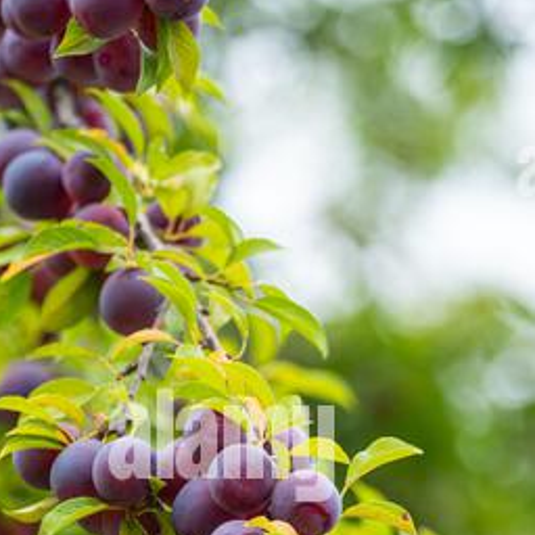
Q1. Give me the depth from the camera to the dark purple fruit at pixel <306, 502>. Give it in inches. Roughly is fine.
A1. 39

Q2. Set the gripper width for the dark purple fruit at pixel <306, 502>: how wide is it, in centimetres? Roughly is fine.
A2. 3

